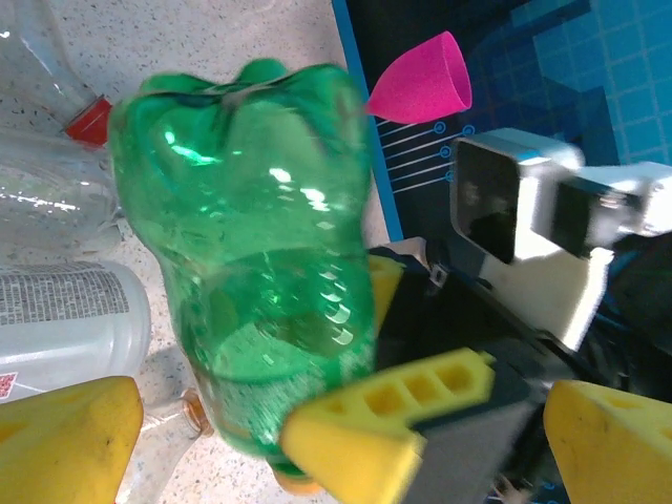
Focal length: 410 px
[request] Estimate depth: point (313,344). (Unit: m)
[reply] 0.107m
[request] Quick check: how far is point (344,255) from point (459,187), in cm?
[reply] 7.1cm
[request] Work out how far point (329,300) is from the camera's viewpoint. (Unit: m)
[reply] 0.106m
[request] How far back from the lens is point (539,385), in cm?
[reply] 11.7cm
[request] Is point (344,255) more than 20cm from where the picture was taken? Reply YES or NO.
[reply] NO
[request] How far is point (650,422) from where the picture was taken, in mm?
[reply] 69mm
